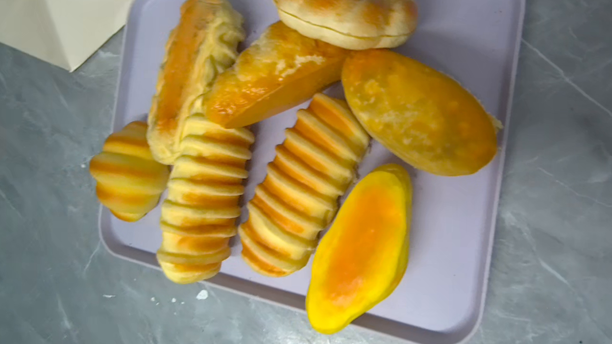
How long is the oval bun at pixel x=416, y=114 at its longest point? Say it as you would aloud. Eleven centimetres.
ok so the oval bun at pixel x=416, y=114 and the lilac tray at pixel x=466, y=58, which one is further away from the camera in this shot The lilac tray.
